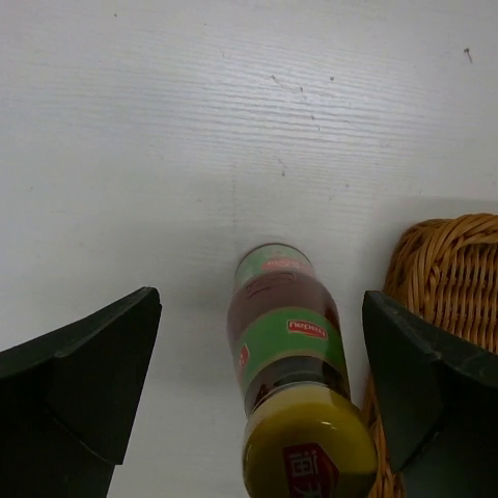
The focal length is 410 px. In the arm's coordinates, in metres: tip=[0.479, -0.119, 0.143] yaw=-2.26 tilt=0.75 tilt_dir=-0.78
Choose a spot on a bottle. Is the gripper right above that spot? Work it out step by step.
Bottle: pixel (309, 446)
Spot straight below the gripper: (256, 281)
Gap right in the image ≈ 0.009 m
Gap up in the image ≈ -0.021 m
Image right, in the arm's axes = (cos(yaw), sin(yaw)) = (cos(-2.26), sin(-2.26)) = (-0.636, -0.772)
Image up, in the arm's axes = (-sin(yaw), cos(yaw)) = (0.772, -0.636)
Move = gap right × image right + gap up × image up = 0.009 × (-0.636, -0.772) + (-0.021) × (0.772, -0.636) = (-0.022, 0.006) m
New position = tip + move = (0.479, -0.119) + (-0.022, 0.006) = (0.457, -0.113) m
Distance to move = √((-0.022)² + 0.006²) = 0.023 m
Lined up (within 0.02 m)? 0.023 ≥ 0.02, so no
